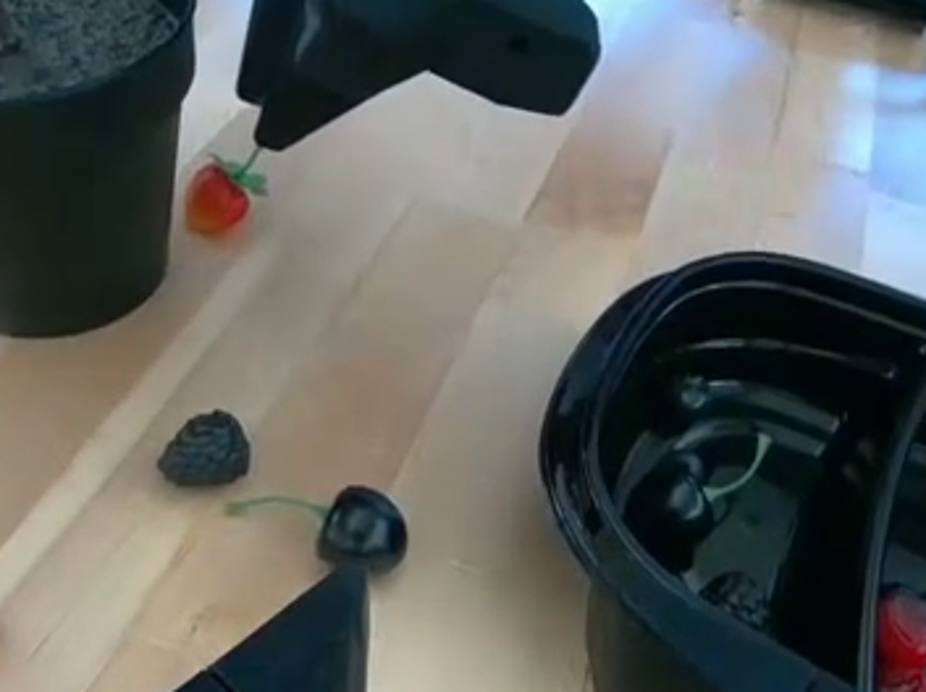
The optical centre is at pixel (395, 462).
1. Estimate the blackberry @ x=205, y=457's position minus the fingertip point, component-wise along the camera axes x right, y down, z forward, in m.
(-0.066, -0.021, 0.142)
